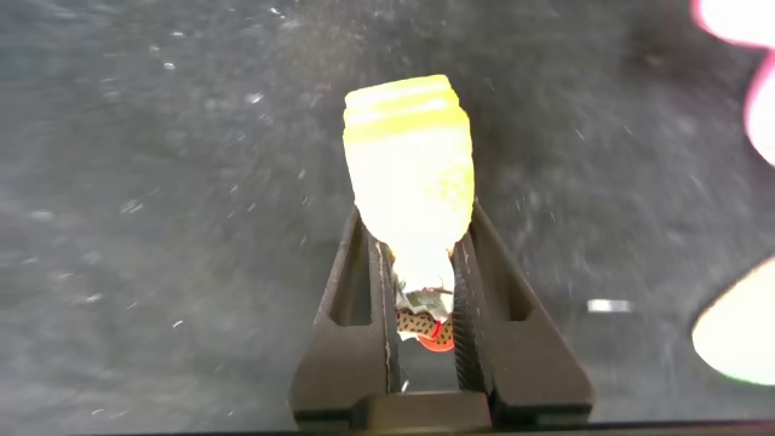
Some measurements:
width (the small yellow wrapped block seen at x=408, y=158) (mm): 27
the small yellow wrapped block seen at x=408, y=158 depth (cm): 8.2
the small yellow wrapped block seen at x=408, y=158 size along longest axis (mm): 49
